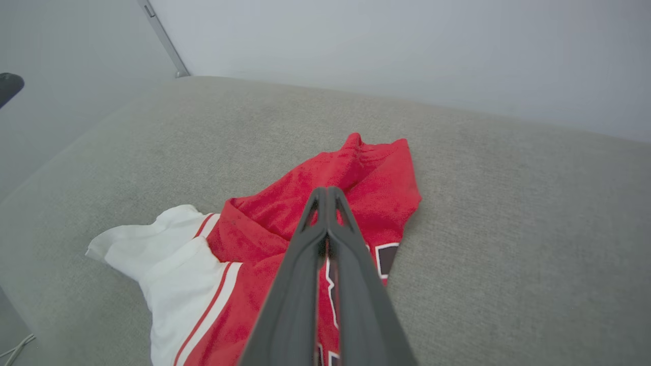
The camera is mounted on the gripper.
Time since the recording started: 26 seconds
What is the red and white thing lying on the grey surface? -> It is a piece of cloth that looks like a garment.
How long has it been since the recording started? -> 26 seconds
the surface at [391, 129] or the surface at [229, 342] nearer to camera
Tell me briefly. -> The surface at [229, 342], by the look of it.
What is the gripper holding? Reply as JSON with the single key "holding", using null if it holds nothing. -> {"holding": null}
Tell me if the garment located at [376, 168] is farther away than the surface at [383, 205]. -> Yes
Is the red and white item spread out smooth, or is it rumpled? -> It is rumpled, with creases and bunched-up parts.
